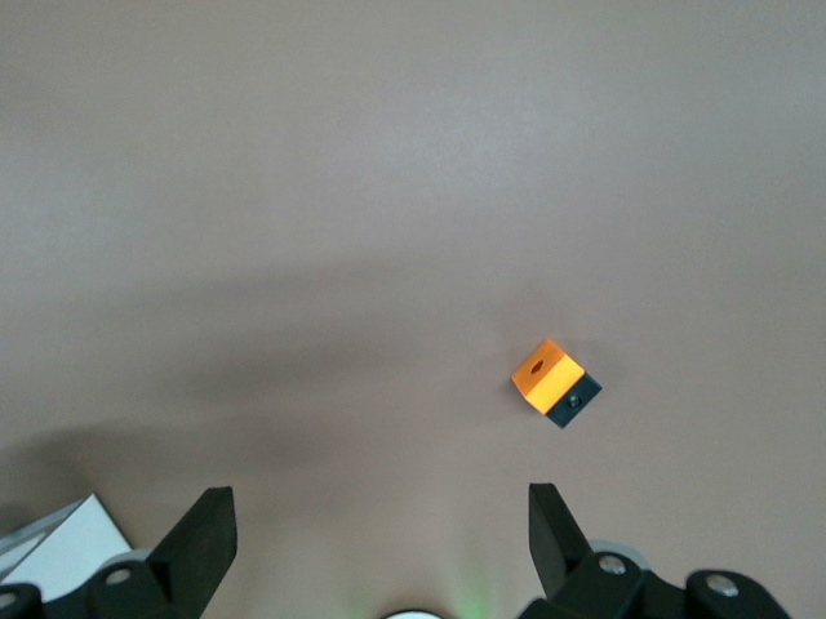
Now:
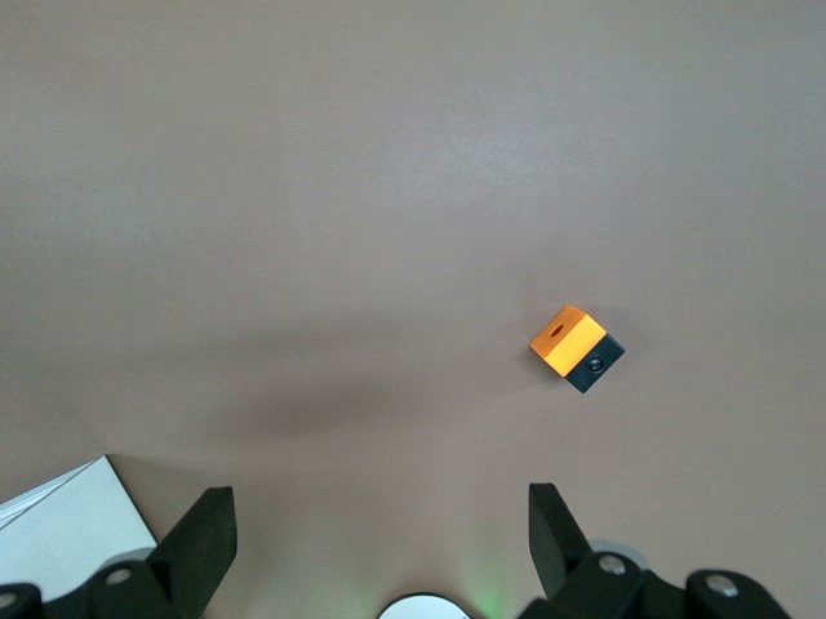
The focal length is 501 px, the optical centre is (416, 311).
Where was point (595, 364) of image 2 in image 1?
[574, 401]
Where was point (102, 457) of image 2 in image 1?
[91, 495]
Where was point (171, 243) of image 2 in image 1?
[151, 285]
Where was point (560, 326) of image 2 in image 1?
[540, 363]
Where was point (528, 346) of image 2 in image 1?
[508, 378]
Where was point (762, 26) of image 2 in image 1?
[736, 67]
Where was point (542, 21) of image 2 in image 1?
[522, 61]
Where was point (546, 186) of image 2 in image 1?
[526, 225]
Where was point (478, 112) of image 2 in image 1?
[458, 153]
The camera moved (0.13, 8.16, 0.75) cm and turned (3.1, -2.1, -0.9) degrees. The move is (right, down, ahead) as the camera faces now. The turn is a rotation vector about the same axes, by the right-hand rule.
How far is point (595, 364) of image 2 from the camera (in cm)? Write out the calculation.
Match in image 1: (574, 401)
Lens distortion: small
Without the rotation = (574, 401) rotated by (-3.1, 2.1, 0.9) degrees = (595, 433)
Parallax in y = 433 - 364 = 69 px
Pixels from centre = 433 - 311 = 122 px
Depth = (focal length * move down - pixels from centre * move ahead) / parallax = (501 * 8.16 - 122 * 0.75) / 69 = (4088.16 - 91.5) / 69 = 3996.66 / 69 = 57.9 cm
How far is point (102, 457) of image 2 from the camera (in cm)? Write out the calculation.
Match in image 1: (91, 495)
Lens distortion: small
Without the rotation = (91, 495) rotated by (-3.1, 2.1, 0.9) degrees = (107, 517)
Parallax in y = 517 - 457 = 60 px
Pixels from centre = 517 - 311 = 206 px
Depth = (focal length * move down - pixels from centre * move ahead) / parallax = (501 * 8.16 - 206 * 0.75) / 60 = (4088.16 - 154.5) / 60 = 3933.66 / 60 = 65.6 cm
